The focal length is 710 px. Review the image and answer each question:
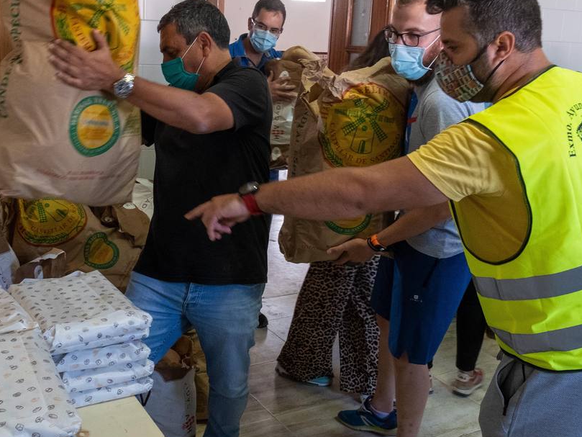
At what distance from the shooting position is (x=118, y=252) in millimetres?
3067

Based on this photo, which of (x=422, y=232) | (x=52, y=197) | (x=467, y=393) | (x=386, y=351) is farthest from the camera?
(x=467, y=393)

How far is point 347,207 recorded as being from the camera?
1.42 metres

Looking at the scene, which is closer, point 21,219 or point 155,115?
point 155,115

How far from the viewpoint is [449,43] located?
1510mm

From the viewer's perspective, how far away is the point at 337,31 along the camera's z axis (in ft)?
15.5

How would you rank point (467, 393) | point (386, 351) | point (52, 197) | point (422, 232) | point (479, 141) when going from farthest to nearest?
point (467, 393), point (386, 351), point (422, 232), point (52, 197), point (479, 141)

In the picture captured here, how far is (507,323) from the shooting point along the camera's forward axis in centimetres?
149

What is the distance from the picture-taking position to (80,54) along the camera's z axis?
1463 millimetres

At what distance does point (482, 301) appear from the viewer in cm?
154

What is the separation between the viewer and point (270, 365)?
10.9 ft

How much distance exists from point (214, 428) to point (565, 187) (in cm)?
143

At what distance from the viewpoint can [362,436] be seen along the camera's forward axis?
2.78 meters

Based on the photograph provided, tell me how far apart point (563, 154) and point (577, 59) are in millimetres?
4813

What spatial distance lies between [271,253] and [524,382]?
3819 millimetres

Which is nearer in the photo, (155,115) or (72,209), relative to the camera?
(155,115)

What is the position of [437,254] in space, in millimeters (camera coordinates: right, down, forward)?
(438, 108, 2173)

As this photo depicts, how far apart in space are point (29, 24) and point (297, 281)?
3.32 m

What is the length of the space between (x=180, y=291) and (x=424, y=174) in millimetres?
984

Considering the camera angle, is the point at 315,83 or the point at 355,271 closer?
the point at 315,83

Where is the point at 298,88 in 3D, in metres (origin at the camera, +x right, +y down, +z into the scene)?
(0.03, -0.57, 3.10)

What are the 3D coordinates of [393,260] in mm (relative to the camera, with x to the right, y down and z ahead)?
(347, 143, 2454)

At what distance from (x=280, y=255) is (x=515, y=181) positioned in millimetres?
3971
